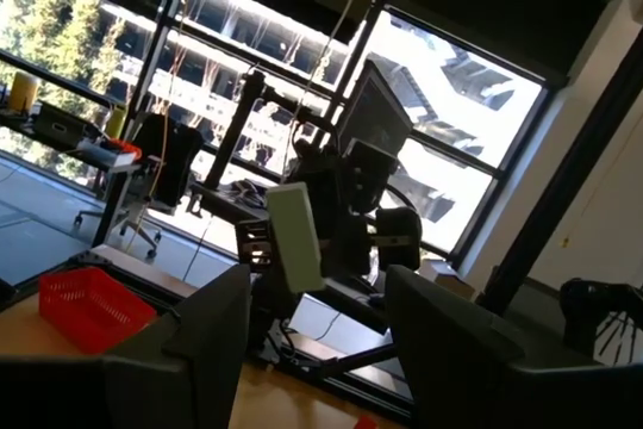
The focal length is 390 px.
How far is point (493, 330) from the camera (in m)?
0.066
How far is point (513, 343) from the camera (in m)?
0.062
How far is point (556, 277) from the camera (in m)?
2.916
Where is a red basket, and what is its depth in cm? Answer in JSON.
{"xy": [94, 296], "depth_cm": 67.3}
